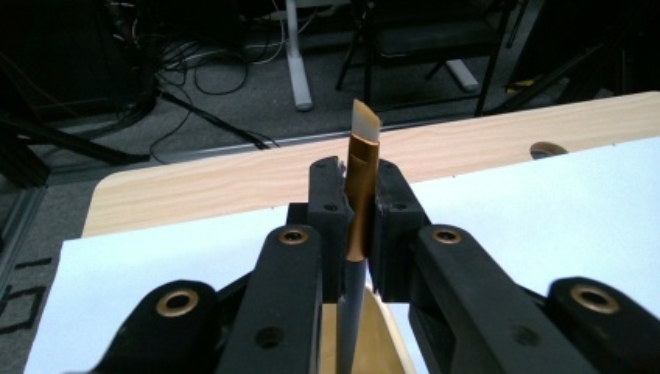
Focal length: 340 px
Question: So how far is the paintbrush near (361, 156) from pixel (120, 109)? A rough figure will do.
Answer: Roughly 1.6 m.

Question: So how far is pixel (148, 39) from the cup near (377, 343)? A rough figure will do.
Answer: Roughly 1.8 m.

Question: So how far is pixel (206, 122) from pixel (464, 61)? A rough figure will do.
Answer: Roughly 1.2 m.

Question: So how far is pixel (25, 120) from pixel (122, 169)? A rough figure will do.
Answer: Roughly 0.3 m.

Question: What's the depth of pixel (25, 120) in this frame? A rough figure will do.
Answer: That's 1.1 m.

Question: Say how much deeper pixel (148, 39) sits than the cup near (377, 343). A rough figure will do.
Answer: About 1.4 m.

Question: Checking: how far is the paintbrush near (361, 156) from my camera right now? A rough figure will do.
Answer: It's about 0.1 m away.

